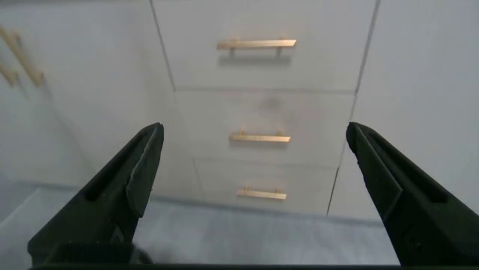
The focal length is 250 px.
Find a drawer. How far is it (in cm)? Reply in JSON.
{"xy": [326, 23], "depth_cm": 45.1}
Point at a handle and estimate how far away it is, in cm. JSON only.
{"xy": [245, 192], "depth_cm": 81.8}
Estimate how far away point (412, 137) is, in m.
0.581
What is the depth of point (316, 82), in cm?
52.9
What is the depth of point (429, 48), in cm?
45.0
